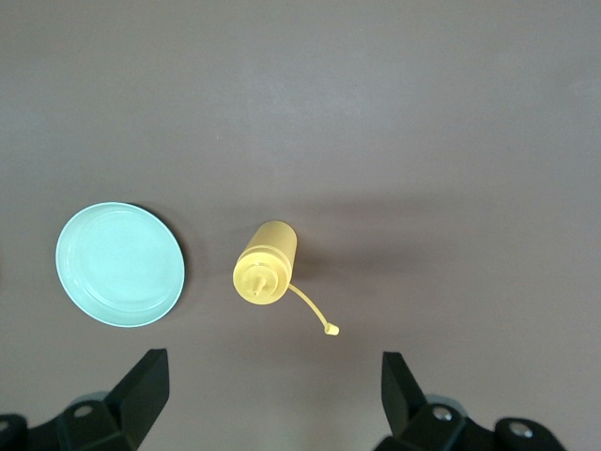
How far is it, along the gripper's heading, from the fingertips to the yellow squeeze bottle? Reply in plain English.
That'd be 227 millimetres.

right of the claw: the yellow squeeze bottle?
no

